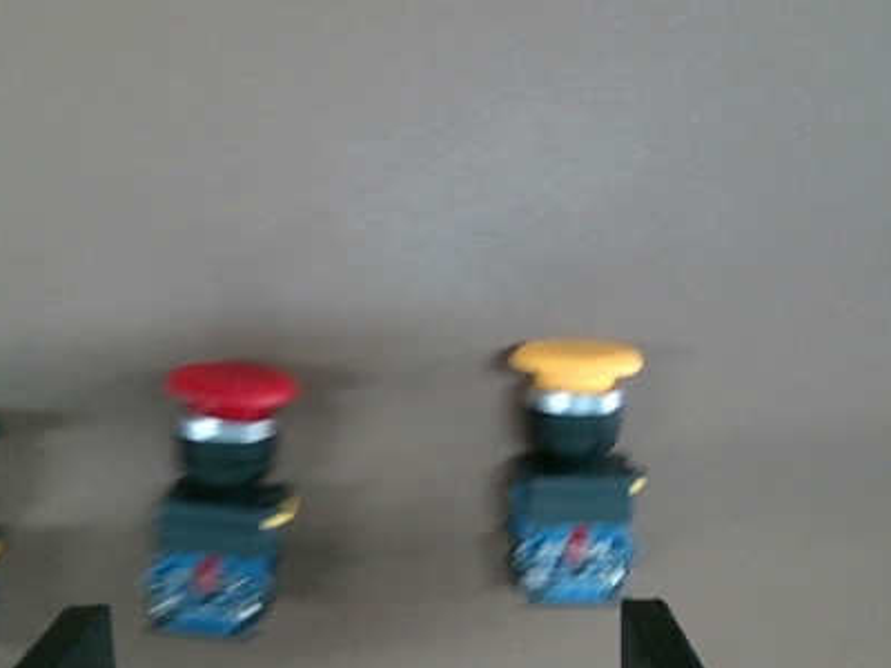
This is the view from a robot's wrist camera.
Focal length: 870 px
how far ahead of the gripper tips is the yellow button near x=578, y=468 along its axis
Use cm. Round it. 10
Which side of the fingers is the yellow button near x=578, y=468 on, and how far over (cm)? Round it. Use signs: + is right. 6
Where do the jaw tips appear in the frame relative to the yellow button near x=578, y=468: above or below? below
